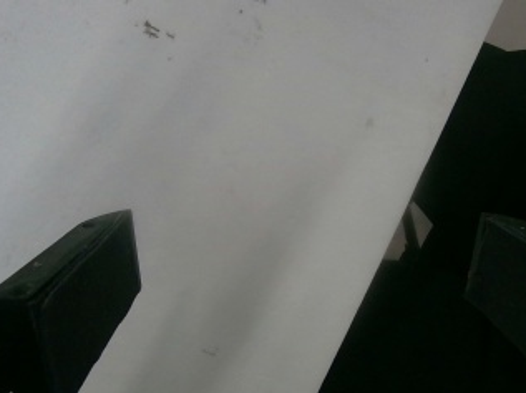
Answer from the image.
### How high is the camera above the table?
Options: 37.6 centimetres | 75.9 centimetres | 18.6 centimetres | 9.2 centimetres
18.6 centimetres

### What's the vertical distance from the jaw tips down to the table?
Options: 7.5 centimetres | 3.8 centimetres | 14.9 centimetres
7.5 centimetres

